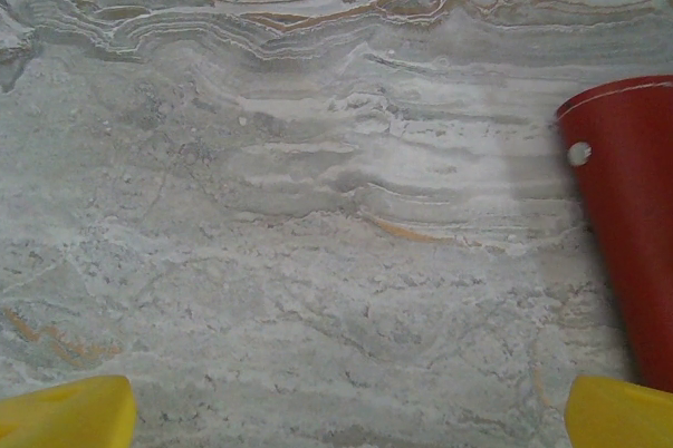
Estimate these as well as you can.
### The red card holder near (645, 225) is on the left or the right of the end effector?
Right, as far as I can tell.

### Still short of the red card holder near (645, 225) after the jaws advance 5.8 centimeters straight ahead?
nope

### Please report the up or down distance, in the wrist camera image, between the gripper's pointing line and the red card holder near (645, 225). (in cm)
Move 2.5 centimeters up.

